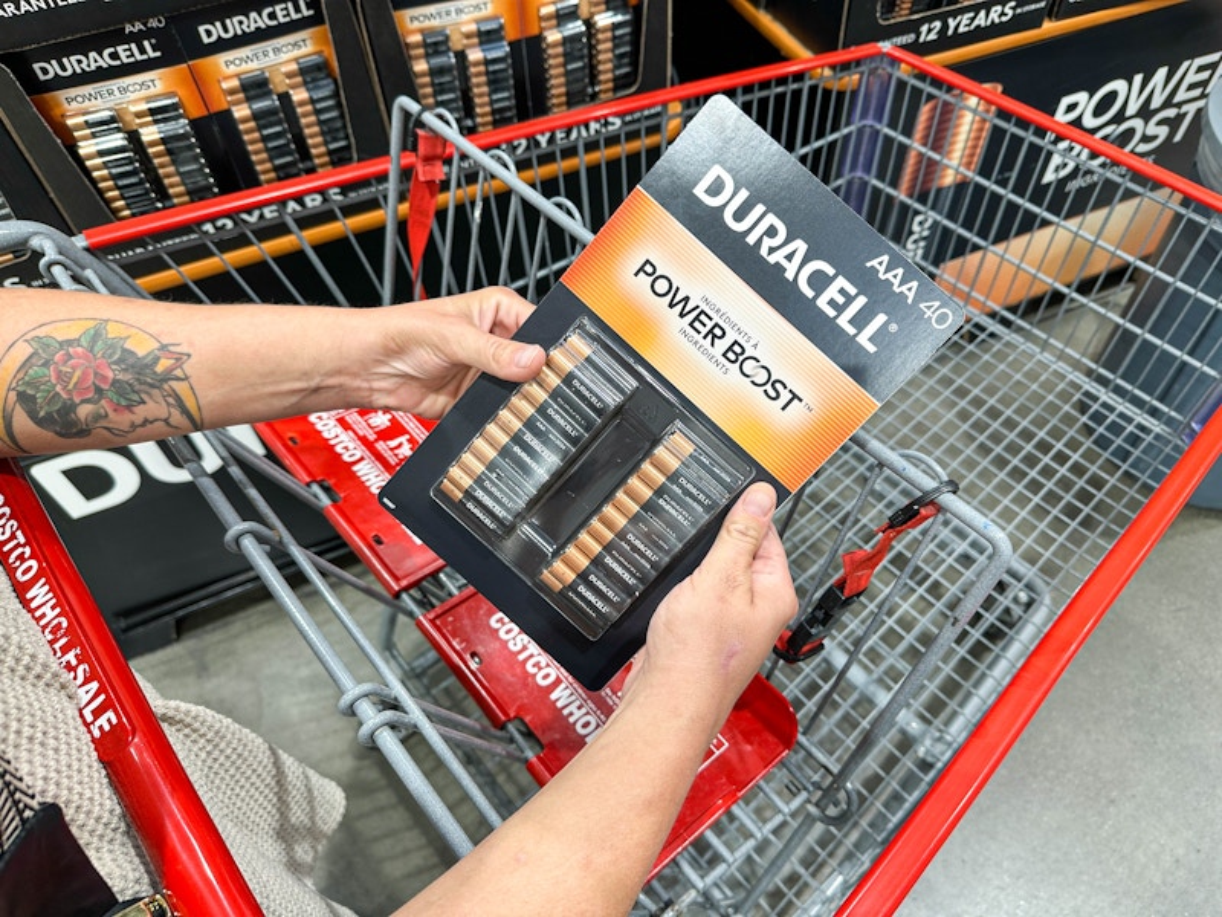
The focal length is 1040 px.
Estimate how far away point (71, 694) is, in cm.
52.3
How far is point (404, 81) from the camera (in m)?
0.94
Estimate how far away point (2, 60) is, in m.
0.79
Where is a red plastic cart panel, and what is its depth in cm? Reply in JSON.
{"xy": [582, 709], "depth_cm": 72.4}
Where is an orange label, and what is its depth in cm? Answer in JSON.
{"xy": [718, 341], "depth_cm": 58.2}
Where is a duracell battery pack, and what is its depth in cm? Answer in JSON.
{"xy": [669, 390], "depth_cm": 59.7}
